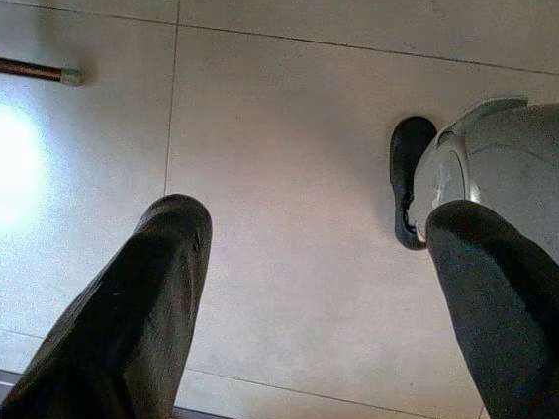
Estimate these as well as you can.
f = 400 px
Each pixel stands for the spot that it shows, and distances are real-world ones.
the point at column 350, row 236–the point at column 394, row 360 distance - 0.219 meters.
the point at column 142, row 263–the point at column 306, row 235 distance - 0.564 meters.
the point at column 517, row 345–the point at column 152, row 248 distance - 0.065 meters.
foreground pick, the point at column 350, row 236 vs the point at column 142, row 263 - The point at column 142, row 263.
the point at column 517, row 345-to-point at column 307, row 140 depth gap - 0.520 meters.
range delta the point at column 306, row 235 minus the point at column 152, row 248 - 0.555 meters.
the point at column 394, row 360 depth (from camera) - 0.654 meters.
